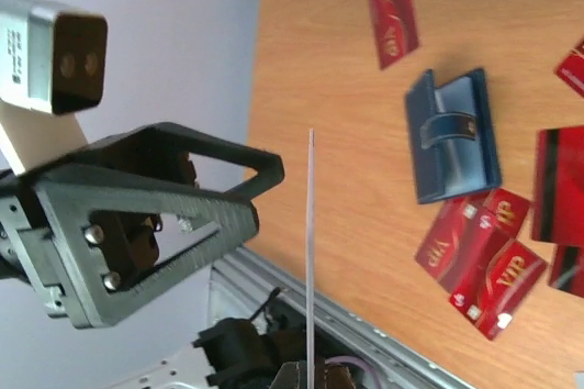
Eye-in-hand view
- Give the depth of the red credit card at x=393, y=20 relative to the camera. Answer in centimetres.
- 43.8 centimeters
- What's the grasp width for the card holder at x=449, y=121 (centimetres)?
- 6.9 centimeters
